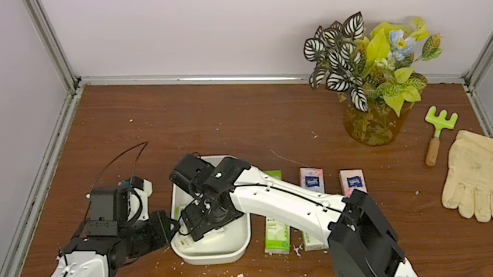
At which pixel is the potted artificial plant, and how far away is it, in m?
(376, 77), 0.930 m
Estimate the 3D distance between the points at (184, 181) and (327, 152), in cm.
44.5
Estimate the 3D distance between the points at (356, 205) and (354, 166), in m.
0.469
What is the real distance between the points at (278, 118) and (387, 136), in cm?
28.7
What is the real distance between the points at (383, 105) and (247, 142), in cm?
35.8
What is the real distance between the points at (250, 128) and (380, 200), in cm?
37.4
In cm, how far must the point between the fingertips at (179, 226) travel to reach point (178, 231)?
2.3
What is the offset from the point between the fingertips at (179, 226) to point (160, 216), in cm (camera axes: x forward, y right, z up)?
-9.5, -1.9, 4.3
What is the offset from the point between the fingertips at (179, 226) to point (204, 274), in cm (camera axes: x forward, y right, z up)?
-0.6, 5.4, -9.8
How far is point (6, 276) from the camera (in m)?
0.933
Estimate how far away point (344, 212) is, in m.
0.595
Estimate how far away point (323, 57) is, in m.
0.939
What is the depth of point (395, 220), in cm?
95.5
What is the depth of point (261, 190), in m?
0.652
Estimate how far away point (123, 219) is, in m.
0.724
